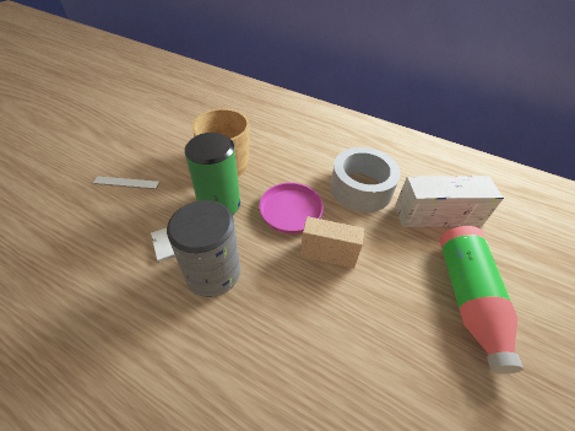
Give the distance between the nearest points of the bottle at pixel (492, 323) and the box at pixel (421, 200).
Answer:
1.5 inches
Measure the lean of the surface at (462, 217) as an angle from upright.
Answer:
0°
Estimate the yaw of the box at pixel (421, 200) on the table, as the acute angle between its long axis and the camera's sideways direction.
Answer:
2°
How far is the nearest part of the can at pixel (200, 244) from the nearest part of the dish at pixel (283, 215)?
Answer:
2.6 inches
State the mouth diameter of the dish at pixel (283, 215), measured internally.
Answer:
3.7 inches
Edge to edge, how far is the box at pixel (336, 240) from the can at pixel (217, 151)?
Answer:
4.5 inches
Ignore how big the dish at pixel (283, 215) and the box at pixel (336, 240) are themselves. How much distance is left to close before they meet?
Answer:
0.4 inches
